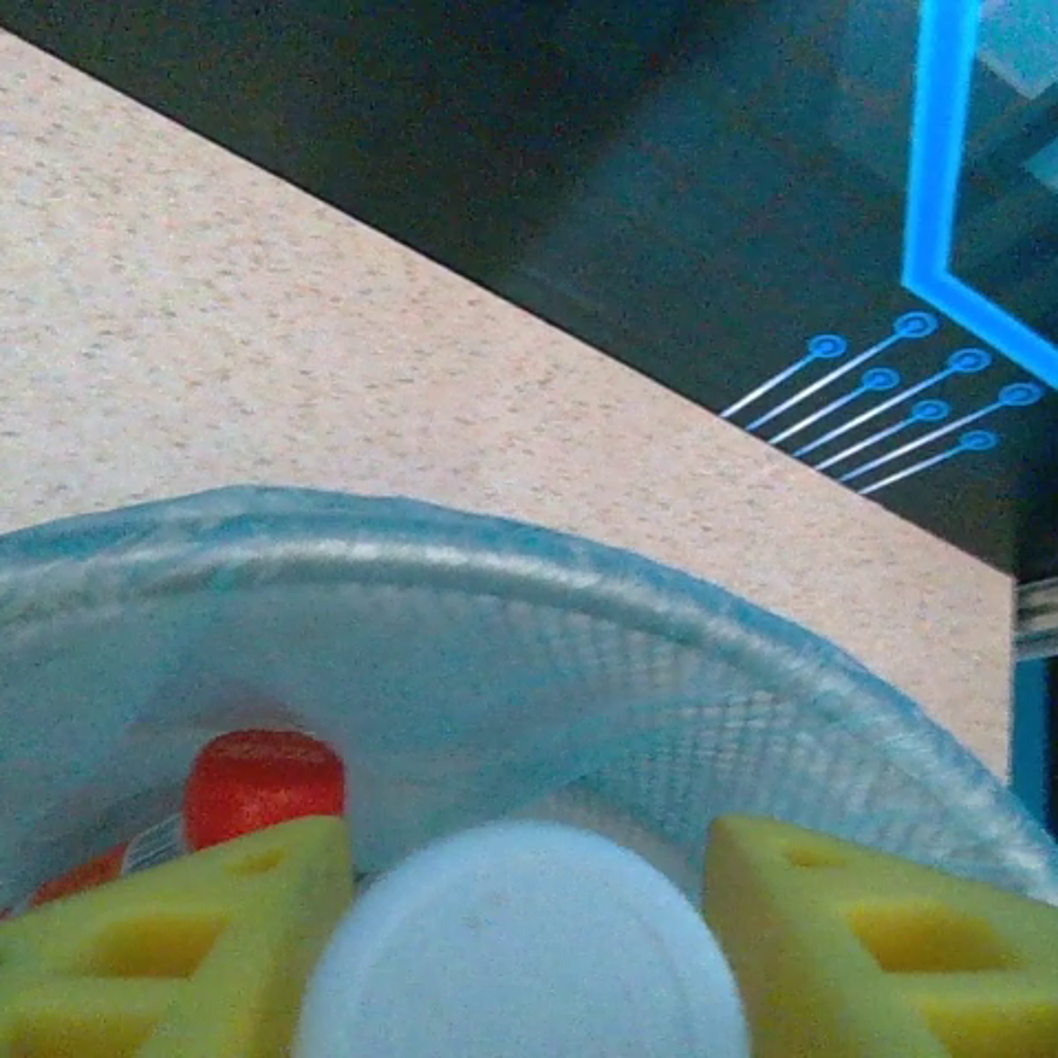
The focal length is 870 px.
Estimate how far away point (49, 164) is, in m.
0.381
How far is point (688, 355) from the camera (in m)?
0.472
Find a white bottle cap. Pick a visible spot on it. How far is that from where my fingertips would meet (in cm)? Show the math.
Where the fingertips would meet: at (527, 858), depth ≈ 9.3 cm
White bottle cap: at (516, 948), depth ≈ 6.7 cm
Ahead = object depth - fingertip depth = 6.7 - 9.3 = -2.6 cm
Right of the fingertips ≈ -0.1 cm
Down from the fingertips ≈ -0.2 cm
Distance = sqrt(ahead^2 + right^2 + down^2) = sqrt((-2.6)^2 + (-0.1)^2 + (-0.2)^2) = 2.6 cm
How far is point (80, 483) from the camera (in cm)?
34.9
